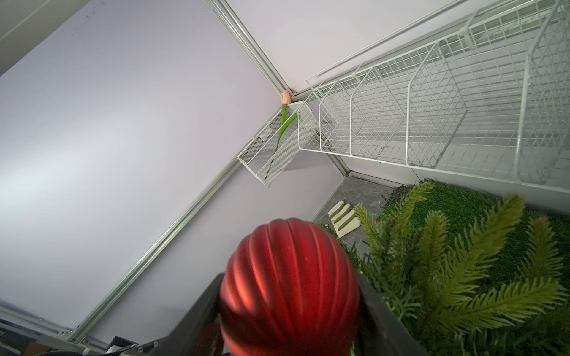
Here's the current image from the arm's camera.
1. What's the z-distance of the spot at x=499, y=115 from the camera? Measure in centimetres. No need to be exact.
31 centimetres
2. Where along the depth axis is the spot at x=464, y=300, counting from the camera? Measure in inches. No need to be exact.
6 inches
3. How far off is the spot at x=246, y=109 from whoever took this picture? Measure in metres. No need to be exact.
0.72 metres
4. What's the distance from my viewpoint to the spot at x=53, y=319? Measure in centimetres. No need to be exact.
59 centimetres
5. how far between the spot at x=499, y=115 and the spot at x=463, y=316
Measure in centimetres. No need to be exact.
31 centimetres
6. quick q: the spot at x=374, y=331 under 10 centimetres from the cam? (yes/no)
yes
